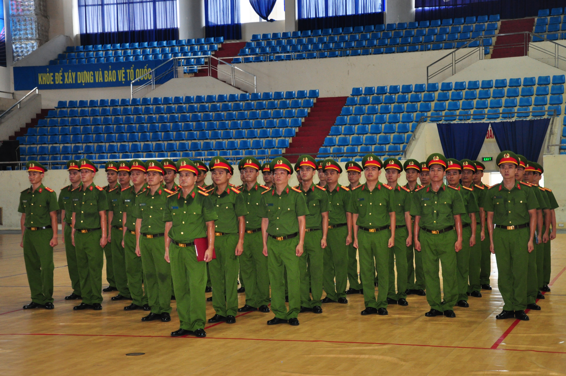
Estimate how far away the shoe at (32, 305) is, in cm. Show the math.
Edge pixels: (22, 308), (43, 305)
Real size across the line of sight ≈ 26.8 cm
Size in the image = √((43 - 22)² + (308 - 305)²) = 21 px
Focal length ≈ 990 px
Depth = focal length × real size / size in the image = 990 × 26.8 / 21 = 1263.4 cm
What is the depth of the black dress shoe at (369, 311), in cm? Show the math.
Edge pixels: (360, 312), (377, 310)
Real size across the line of sight ≈ 19.7 cm
Size in the image = √((377 - 360)² + (312 - 310)²) = 17 px
Depth = focal length × real size / size in the image = 990 × 19.7 / 17 = 1147.2 cm
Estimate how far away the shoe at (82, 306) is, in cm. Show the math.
Edge pixels: (73, 308), (92, 306)
Real size across the line of sight ≈ 24.6 cm
Size in the image = √((92 - 73)² + (308 - 306)²) = 19 px
Depth = focal length × real size / size in the image = 990 × 24.6 / 19 = 1281.8 cm
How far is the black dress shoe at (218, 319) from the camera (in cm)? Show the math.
Edge pixels: (207, 321), (226, 317)
Real size across the line of sight ≈ 20.6 cm
Size in the image = √((226 - 207)² + (321 - 317)²) = 19 px
Depth = focal length × real size / size in the image = 990 × 20.6 / 19 = 1073.4 cm
